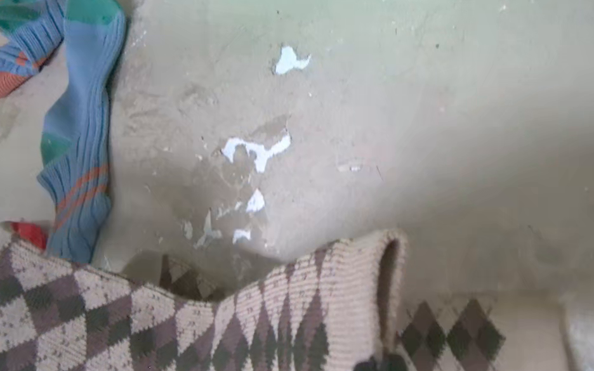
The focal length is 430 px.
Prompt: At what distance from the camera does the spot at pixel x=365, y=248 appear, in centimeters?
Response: 10.9

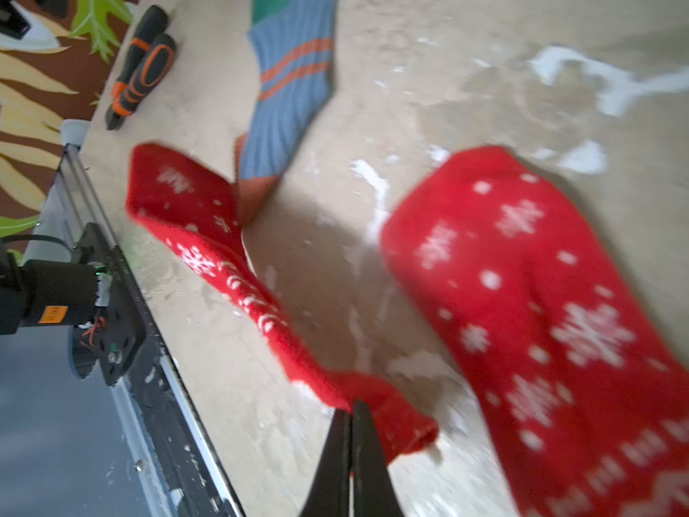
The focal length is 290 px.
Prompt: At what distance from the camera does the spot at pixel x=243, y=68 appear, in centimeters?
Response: 26.3

